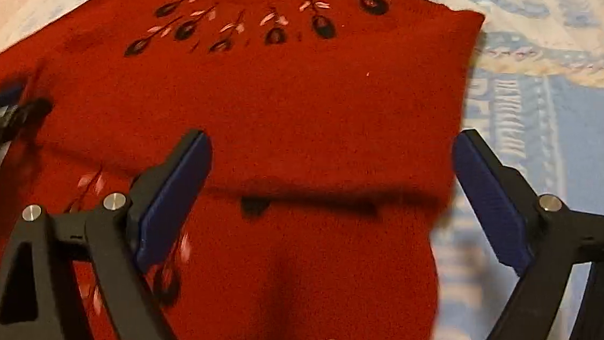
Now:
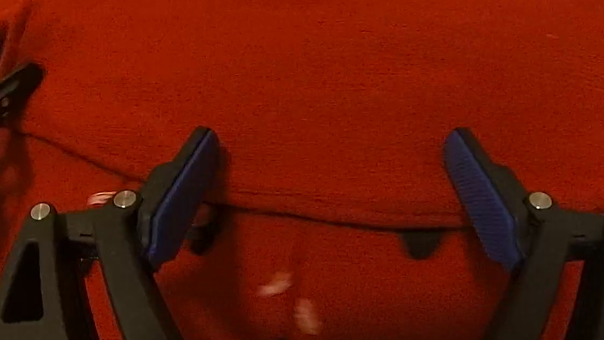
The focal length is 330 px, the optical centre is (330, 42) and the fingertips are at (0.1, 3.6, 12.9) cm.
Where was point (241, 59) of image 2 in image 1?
[174, 100]
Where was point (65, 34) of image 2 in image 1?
[68, 83]
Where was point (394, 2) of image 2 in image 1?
[267, 62]
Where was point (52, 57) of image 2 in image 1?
[59, 97]
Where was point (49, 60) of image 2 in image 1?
[56, 99]
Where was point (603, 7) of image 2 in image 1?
[445, 50]
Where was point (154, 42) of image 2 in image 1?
[124, 89]
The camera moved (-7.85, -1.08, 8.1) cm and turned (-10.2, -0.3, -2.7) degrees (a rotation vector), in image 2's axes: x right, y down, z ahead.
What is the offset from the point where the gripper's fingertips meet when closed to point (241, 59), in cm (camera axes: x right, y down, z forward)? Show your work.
In image 1: (174, 100)
Lens distortion: too large to triangulate
Depth ≈ 14.9 cm
Right of the camera = (x - centre x) * depth / focal length = (241 - 330) * 14.9 / 330 = -4.0 cm
Down from the camera = (y - centre y) * depth / focal length = (59 - 42) * 14.9 / 330 = 0.8 cm
From the fingertips = (right, down, depth) - fingertips = (-4.0, 0.8, 14.9) - (0.1, 3.6, 12.9) = (-4.1, -2.8, 2.0) cm
Would the fingertips close on that exact spot? no
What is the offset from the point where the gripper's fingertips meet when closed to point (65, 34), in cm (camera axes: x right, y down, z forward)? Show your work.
In image 1: (68, 83)
Lens distortion: too large to triangulate
Depth ≈ 15.8 cm
Right of the camera ≈ -16.7 cm
Down from the camera ≈ -0.5 cm
From the fingertips = (right, down, depth) - fingertips = (-16.7, -0.5, 15.8) - (0.1, 3.6, 12.9) = (-16.8, -4.1, 2.9) cm
Would the fingertips close on that exact spot? no
